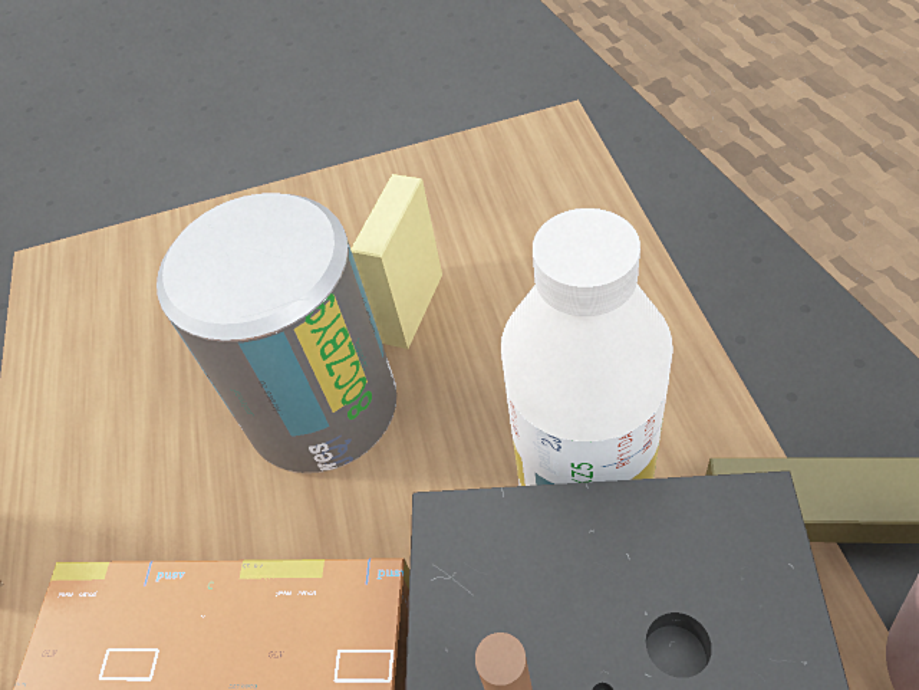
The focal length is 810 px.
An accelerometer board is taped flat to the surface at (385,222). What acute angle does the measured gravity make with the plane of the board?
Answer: 90°
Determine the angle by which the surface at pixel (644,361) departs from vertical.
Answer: 26°
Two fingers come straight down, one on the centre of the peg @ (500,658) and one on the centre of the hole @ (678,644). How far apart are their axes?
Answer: 51 mm
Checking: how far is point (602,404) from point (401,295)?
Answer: 159 mm
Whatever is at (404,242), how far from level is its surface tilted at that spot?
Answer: 90°
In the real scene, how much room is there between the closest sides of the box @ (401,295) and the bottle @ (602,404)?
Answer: 87 mm
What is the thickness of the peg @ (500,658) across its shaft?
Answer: 12 mm
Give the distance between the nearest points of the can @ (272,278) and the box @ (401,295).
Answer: 8 mm
